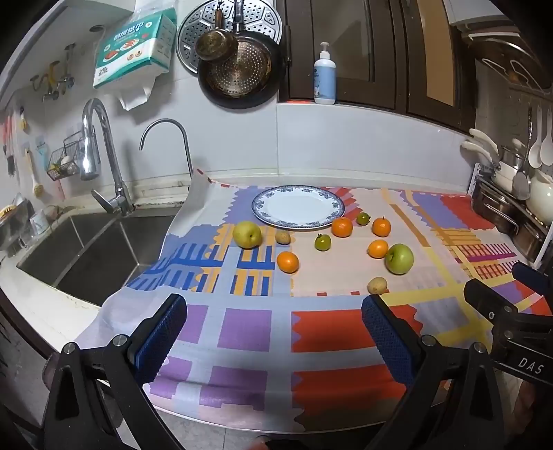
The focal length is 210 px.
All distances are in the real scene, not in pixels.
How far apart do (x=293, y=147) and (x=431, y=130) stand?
43.7 centimetres

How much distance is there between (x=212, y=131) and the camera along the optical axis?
20.34 inches

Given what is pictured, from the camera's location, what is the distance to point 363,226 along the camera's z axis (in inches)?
16.66

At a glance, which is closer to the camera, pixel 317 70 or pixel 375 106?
pixel 317 70

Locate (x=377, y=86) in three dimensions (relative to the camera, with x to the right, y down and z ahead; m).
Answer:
(0.308, -0.440, 0.458)

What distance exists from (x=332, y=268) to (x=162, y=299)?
0.264 m

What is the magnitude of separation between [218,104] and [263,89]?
0.127m

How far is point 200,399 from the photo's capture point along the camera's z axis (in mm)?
160

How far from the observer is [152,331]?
2.74 inches

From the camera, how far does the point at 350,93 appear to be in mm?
485

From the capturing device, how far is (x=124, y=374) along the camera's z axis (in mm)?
44

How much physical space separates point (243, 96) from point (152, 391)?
57.6 centimetres

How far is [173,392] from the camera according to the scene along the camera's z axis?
16.1 cm

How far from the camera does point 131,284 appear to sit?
310 mm

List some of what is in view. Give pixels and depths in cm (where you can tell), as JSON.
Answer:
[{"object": "chrome faucet", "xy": [88, 154]}, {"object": "steel sink", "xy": [86, 249]}, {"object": "patterned cloth", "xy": [249, 325], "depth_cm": 24.4}]

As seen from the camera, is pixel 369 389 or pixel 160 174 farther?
pixel 160 174

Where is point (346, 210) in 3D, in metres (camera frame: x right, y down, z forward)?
(0.173, -0.058, 0.482)

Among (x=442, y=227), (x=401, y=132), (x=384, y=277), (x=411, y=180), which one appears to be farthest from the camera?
(x=411, y=180)
